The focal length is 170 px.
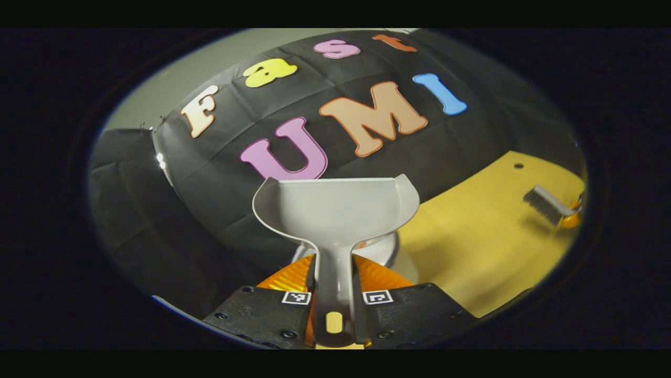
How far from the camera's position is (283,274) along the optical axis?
0.316 ft

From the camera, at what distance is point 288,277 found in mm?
93

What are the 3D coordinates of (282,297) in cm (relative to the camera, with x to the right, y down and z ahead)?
(-2.6, 6.1, 6.4)

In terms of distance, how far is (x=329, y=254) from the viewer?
133 mm

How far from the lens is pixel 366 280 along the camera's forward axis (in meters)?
0.091

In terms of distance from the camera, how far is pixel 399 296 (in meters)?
0.062

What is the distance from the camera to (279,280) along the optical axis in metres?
0.089

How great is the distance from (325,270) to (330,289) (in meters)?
0.019

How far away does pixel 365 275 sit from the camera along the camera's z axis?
97mm

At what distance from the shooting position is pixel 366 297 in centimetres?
6.6

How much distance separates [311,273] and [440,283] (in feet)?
1.197

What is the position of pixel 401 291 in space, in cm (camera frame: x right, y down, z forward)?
(3.5, 6.0, 6.6)

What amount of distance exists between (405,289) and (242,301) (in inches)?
3.29

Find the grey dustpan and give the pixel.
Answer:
(335, 210)
